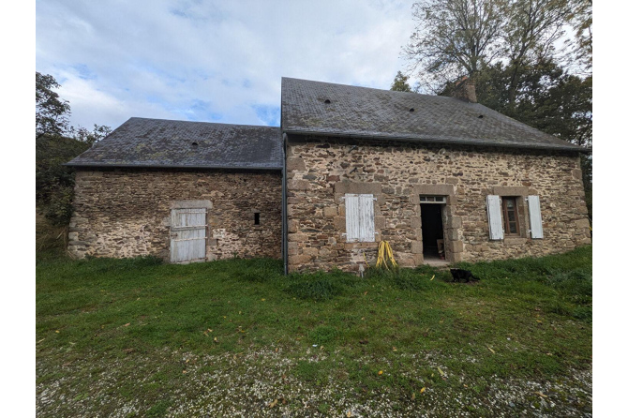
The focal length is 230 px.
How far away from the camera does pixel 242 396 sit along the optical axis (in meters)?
2.11

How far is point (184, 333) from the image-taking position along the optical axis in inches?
127

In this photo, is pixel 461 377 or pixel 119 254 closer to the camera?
pixel 461 377

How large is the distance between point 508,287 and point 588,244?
495cm

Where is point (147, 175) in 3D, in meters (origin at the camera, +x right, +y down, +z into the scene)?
(-5.73, -1.15, 7.86)

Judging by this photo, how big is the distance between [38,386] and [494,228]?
29.8 feet

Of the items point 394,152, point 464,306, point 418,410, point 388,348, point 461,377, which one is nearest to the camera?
point 418,410

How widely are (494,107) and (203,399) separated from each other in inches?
688

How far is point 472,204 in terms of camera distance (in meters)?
6.54

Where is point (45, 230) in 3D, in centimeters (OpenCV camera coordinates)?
(-979, 77, 832)

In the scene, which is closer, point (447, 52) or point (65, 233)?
point (65, 233)

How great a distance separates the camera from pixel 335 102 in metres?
7.97

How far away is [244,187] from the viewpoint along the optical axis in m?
8.44

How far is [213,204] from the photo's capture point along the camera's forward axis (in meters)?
8.18

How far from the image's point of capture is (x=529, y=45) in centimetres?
1208

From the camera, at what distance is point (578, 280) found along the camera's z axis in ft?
15.4

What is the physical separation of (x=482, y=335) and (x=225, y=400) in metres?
3.20

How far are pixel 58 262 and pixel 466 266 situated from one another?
11.8 metres

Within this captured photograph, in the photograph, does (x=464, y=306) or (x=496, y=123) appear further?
(x=496, y=123)

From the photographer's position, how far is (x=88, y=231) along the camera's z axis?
24.6 feet

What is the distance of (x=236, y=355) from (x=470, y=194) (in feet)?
22.9

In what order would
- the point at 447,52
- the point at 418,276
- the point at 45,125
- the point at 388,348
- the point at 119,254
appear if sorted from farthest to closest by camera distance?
the point at 447,52
the point at 45,125
the point at 119,254
the point at 418,276
the point at 388,348

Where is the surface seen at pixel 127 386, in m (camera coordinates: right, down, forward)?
(-1.83, 1.75, 2.25)
